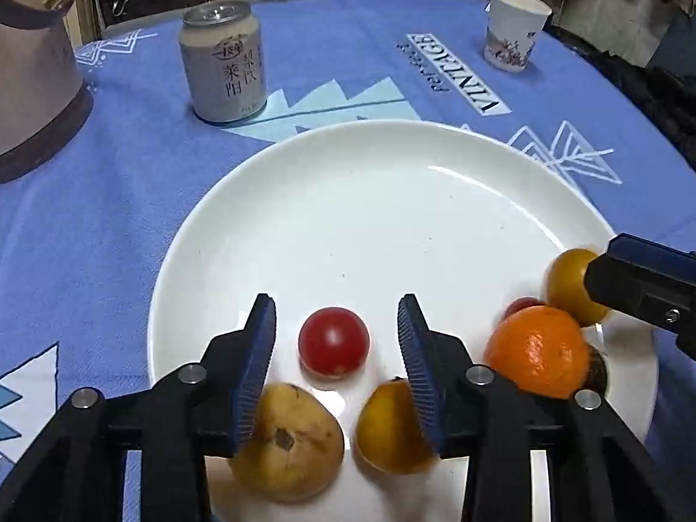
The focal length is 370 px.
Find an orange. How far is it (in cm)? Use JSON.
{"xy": [539, 350], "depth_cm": 11.6}
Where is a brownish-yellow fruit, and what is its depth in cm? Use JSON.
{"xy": [289, 443], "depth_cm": 10.7}
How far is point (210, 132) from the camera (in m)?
0.284
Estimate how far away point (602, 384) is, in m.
0.129
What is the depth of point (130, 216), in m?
0.225
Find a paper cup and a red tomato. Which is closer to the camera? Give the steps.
Paper cup: at (515, 31), depth ~ 33.5 cm
Red tomato: at (334, 341), depth ~ 14.3 cm
Comparison: 14.3 < 33.5
Answer: red tomato
